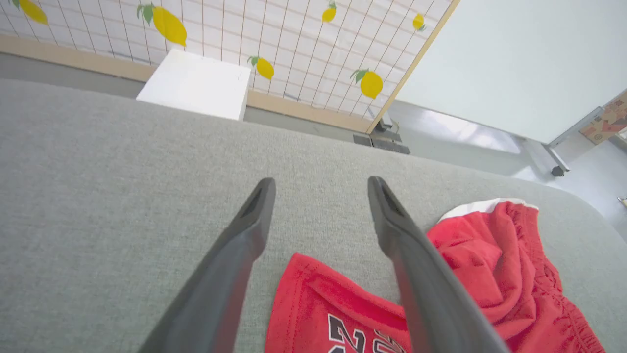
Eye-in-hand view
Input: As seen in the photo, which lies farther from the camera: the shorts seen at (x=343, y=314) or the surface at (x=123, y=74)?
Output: the surface at (x=123, y=74)
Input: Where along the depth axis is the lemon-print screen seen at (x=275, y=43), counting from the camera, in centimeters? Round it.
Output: about 65 centimeters
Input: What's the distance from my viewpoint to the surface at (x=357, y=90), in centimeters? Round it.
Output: about 78 centimeters
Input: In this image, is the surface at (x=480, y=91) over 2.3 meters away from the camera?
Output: no
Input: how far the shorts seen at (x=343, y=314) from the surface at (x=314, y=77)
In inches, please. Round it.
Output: about 27 inches
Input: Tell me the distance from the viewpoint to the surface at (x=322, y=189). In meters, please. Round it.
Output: about 0.24 meters
